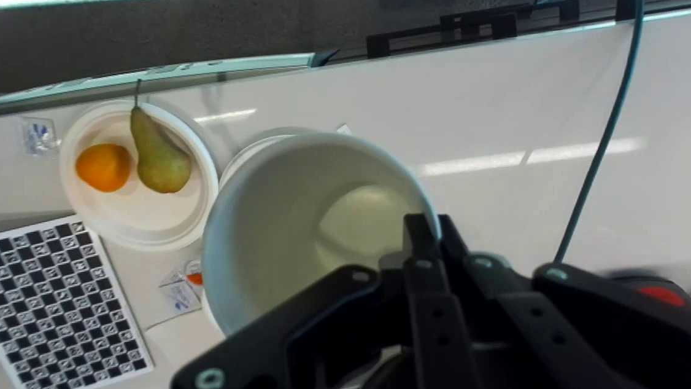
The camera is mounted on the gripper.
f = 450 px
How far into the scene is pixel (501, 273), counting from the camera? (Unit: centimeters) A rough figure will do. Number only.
12
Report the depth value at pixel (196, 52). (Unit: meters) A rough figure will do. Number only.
1.49
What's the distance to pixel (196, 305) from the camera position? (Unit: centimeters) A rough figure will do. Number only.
73
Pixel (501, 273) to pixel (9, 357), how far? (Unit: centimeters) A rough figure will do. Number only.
85
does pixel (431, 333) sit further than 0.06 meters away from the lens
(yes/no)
yes
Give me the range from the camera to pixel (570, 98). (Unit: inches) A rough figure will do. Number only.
22
